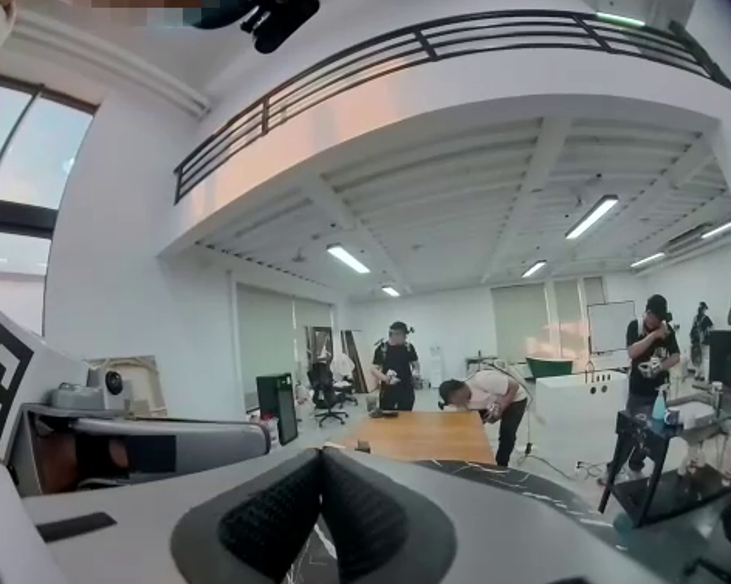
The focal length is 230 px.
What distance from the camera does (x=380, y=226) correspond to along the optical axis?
3.09m

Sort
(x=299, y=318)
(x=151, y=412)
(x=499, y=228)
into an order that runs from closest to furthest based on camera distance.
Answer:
(x=151, y=412) → (x=499, y=228) → (x=299, y=318)

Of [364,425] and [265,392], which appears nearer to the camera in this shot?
[364,425]

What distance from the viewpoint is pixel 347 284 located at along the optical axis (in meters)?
5.53

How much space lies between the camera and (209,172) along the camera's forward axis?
7.020ft

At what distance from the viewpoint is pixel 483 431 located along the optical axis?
150.4cm

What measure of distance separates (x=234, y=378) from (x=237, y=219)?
7.237 ft

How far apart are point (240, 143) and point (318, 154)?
131.2cm

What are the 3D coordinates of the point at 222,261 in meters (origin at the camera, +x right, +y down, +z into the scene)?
(-2.071, -0.518, 3.050)

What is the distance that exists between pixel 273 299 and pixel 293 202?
2.26m

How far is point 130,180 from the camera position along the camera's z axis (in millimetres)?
1860

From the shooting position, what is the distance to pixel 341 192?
7.486 feet

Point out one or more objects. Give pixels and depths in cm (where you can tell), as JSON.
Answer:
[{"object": "table", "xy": [566, 490]}, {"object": "wooden desk", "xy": [432, 434], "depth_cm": 152.6}]

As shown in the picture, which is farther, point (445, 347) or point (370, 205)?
point (445, 347)

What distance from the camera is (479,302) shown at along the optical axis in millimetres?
5848

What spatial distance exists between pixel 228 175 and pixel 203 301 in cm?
177.1

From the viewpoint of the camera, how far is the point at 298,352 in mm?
4433

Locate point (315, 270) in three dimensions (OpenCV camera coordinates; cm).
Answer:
(-94.7, -42.9, 441.7)
